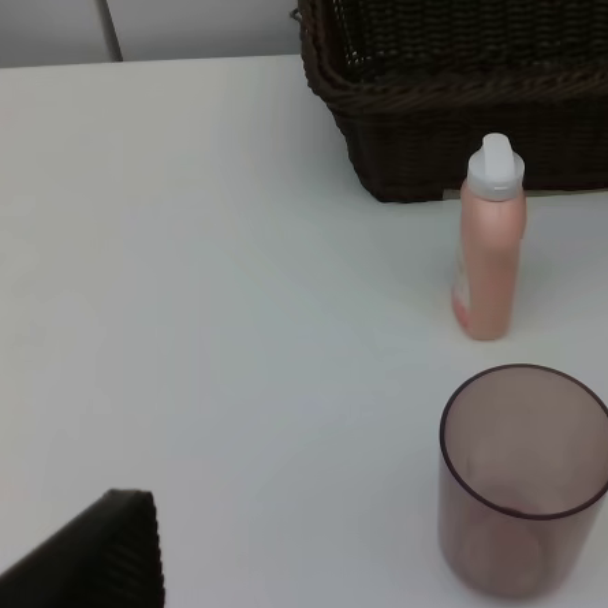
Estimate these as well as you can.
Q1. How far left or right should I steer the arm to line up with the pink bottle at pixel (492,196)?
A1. 47 millimetres to the right

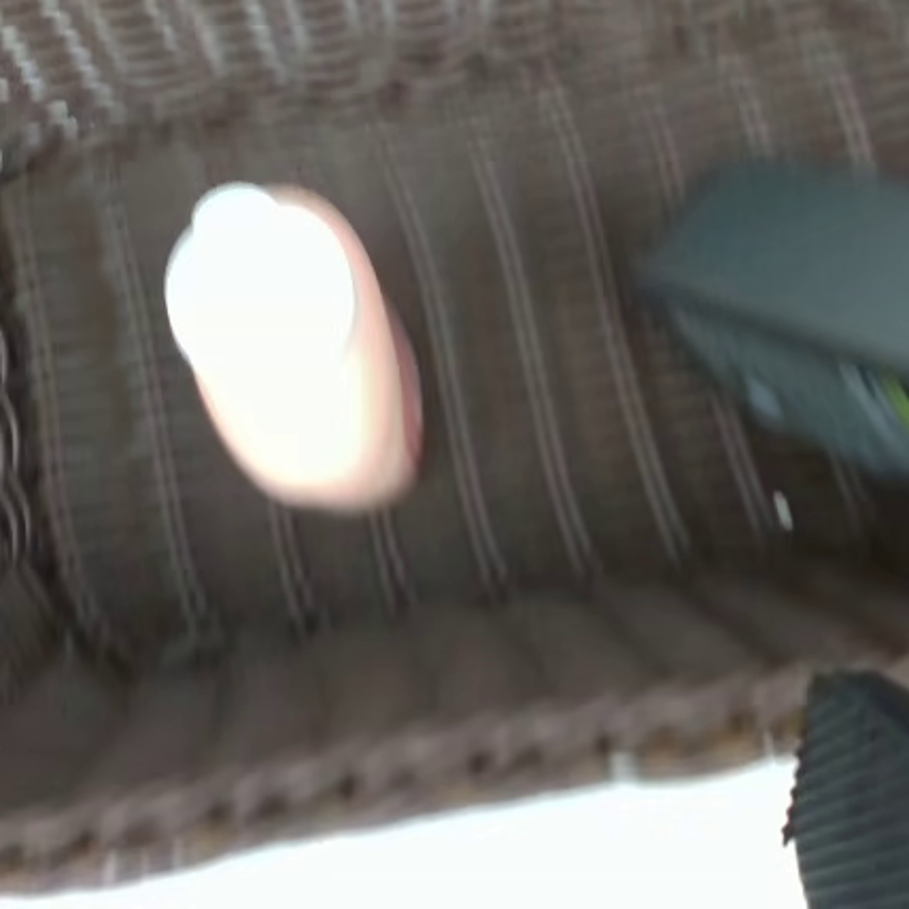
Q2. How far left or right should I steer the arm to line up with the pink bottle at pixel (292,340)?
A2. 10 millimetres to the left

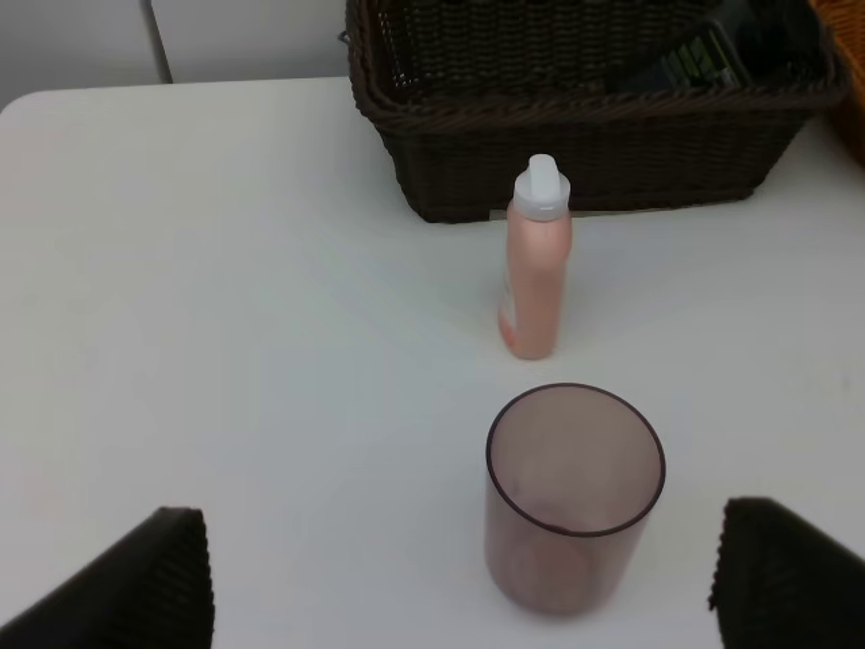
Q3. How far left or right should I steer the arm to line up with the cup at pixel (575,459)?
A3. 59 millimetres to the right

